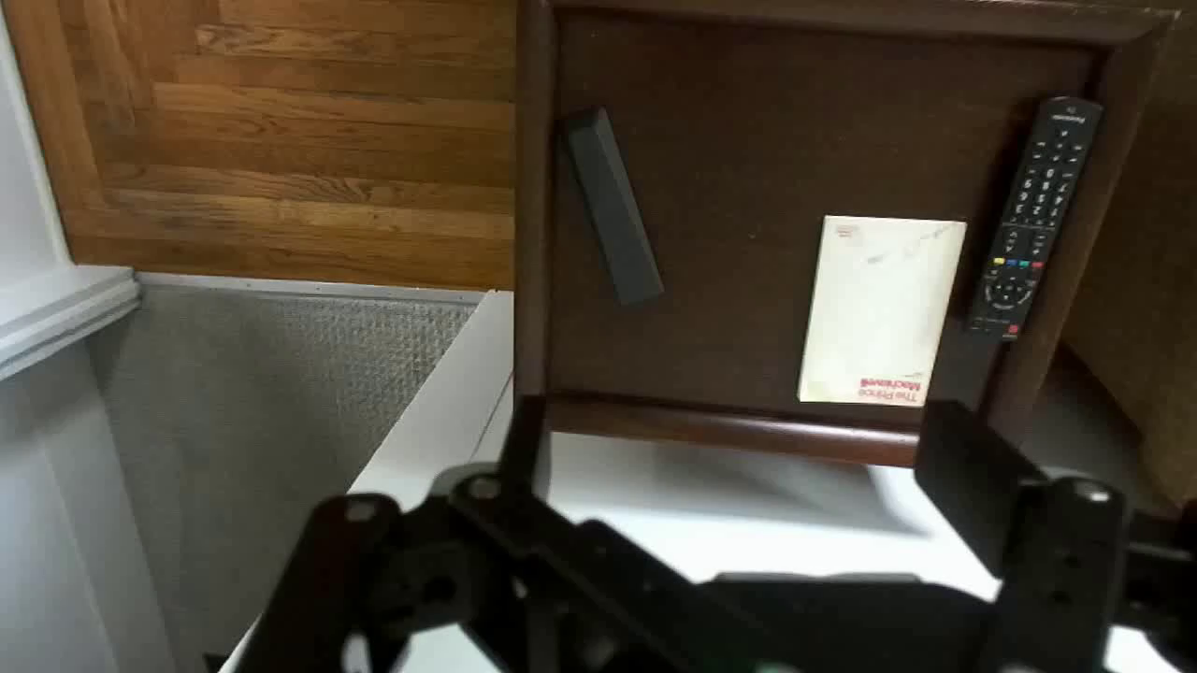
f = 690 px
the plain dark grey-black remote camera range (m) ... 0.547
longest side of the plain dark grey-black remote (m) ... 0.203
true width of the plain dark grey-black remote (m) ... 0.048
